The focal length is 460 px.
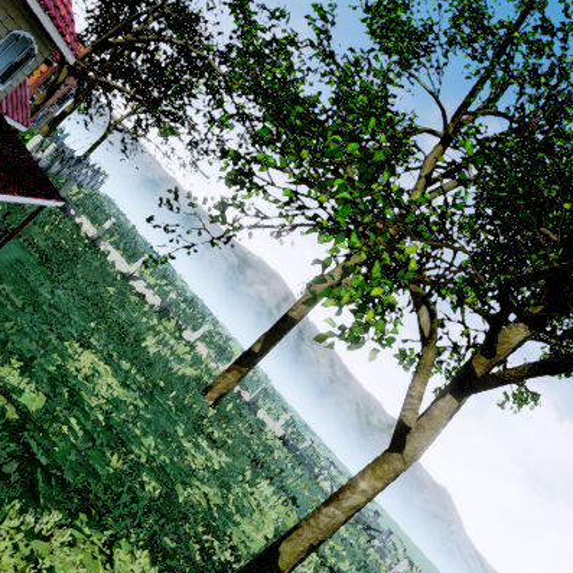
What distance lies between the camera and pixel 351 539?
98.8 ft

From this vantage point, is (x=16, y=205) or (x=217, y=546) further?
(x=16, y=205)

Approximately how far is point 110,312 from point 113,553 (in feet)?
47.3

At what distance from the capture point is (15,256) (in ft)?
53.9

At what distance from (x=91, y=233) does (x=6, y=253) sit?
47.5 ft

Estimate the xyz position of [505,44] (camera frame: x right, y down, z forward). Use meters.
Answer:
(10.17, -11.29, 24.92)

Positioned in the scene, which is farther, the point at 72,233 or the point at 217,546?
the point at 72,233

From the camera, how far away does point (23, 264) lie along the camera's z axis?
16.5m

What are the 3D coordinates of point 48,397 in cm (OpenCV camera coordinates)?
(-616, 287, 1101)

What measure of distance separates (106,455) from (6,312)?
5134 millimetres

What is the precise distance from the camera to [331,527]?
974cm

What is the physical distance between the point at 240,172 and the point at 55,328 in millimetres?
8350

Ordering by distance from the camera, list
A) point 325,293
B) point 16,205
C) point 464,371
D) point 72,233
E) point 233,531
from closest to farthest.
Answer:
point 325,293, point 464,371, point 233,531, point 16,205, point 72,233

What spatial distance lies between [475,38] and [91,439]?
28.1 metres

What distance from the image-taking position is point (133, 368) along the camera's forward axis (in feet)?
59.2

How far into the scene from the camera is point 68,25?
12724 mm

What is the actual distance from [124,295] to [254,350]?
8.62 m

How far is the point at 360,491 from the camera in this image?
9924 mm

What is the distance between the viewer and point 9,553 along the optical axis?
20.7 ft

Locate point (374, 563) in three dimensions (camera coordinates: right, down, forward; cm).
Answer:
(595, 1914, 3063)

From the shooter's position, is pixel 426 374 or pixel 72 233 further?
pixel 72 233

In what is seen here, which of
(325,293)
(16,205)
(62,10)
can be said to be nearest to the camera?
(325,293)

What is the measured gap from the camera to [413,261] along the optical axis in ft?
21.0
